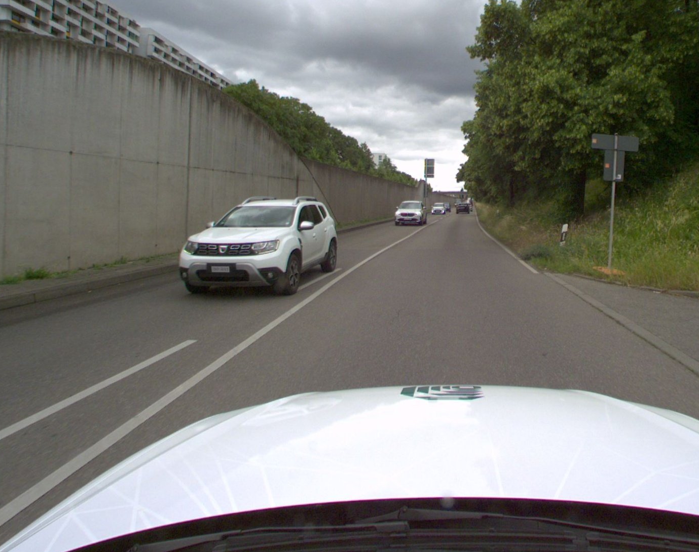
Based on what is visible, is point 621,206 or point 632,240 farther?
point 621,206

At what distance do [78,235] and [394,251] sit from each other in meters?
7.95

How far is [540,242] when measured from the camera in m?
14.4

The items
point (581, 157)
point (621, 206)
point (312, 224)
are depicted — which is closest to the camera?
point (312, 224)

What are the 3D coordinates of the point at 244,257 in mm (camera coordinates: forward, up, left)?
(8643, 343, 1649)

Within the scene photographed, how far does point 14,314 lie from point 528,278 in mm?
8111

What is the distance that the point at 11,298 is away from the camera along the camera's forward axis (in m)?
8.13

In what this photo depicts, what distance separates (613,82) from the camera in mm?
12465

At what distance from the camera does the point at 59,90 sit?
9.62 m

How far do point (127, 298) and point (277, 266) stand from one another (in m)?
2.27

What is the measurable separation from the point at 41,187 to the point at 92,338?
470cm

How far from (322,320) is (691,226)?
9.53m

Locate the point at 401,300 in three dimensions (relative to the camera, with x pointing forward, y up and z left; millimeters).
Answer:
(7855, -364, -876)

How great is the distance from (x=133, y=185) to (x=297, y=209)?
3942mm

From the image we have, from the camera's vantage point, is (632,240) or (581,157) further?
(581,157)

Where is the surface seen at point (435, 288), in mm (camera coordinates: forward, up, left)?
(8569, -211, -1557)

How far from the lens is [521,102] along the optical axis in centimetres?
1525

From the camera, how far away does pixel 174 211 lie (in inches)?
524

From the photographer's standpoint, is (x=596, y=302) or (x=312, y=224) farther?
(x=312, y=224)

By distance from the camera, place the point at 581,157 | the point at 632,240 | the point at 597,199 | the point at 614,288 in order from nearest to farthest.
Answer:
1. the point at 614,288
2. the point at 632,240
3. the point at 581,157
4. the point at 597,199

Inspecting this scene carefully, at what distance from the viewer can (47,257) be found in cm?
994

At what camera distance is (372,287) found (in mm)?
8977

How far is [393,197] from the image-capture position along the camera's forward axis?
149ft
